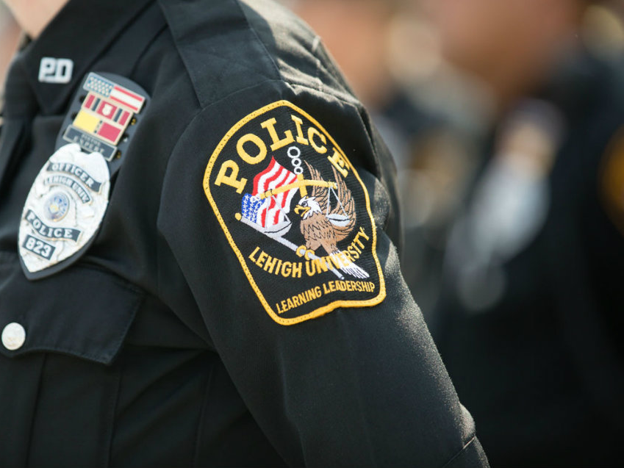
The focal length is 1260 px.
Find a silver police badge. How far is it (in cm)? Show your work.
Location: (64, 211)
Edge pixels: (34, 278), (89, 152)
Span in pixels = √((89 − 34)² + (278 − 152)²) = 137 px
Actual span ≈ 7.7 cm
Distance from the camera = focal length × actual span ÷ span in pixels = 1260 × 7.7 ÷ 137 = 70.8 cm
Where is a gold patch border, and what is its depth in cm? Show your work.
Location: (240, 256)
Edge pixels: (239, 120), (336, 308)
Span in pixels = √((336 − 239)² + (308 − 120)²) = 212 px
Actual span ≈ 10.8 cm
Distance from the camera = focal length × actual span ÷ span in pixels = 1260 × 10.8 ÷ 212 = 64.2 cm
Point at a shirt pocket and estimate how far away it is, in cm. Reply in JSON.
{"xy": [45, 309], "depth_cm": 70.4}
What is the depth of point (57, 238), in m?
0.703
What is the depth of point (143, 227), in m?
0.685
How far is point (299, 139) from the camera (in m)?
0.660
